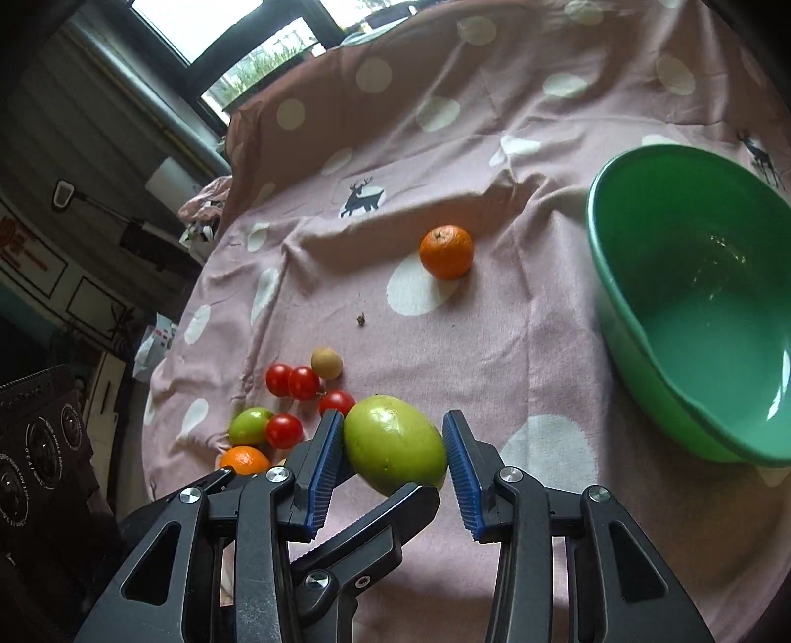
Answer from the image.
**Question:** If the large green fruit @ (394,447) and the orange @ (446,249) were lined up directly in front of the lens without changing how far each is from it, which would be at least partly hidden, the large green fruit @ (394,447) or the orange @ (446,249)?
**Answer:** the orange

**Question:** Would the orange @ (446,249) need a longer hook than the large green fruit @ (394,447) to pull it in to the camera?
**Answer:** yes

